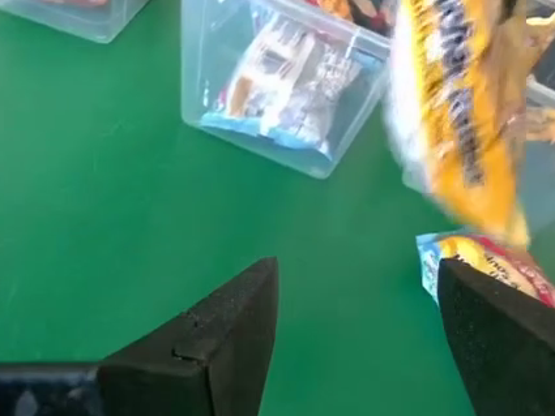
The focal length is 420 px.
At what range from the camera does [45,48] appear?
1.303ft

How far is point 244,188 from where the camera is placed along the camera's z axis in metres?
0.354

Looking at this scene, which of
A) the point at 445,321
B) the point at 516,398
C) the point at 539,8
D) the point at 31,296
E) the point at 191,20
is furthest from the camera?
the point at 539,8

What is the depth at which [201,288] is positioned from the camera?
28.9 cm

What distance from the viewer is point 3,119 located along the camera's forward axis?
13.22 inches

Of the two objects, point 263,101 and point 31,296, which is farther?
point 263,101

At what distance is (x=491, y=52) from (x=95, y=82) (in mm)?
345

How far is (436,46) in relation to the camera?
141 millimetres

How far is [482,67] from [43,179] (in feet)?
0.958

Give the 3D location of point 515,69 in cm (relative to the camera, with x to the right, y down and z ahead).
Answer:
(8.7, -5.1, 14.5)

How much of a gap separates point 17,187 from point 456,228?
1.175ft

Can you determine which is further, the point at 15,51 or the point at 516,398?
the point at 15,51

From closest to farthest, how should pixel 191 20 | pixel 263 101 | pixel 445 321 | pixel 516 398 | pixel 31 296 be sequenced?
pixel 516 398
pixel 445 321
pixel 31 296
pixel 191 20
pixel 263 101

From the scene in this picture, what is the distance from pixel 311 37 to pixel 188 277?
18.4cm

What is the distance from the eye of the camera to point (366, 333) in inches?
11.73

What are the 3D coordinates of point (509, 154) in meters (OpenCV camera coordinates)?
(0.086, -0.020, 0.148)

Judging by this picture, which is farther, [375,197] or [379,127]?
[379,127]

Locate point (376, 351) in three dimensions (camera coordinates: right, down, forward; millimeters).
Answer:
(70, 101, 291)

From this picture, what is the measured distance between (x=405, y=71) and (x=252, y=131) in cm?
24.0

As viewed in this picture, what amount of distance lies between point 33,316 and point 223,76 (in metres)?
0.212

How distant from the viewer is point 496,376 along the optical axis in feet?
0.243

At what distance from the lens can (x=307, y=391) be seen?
263mm

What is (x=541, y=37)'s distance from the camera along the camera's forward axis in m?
0.406
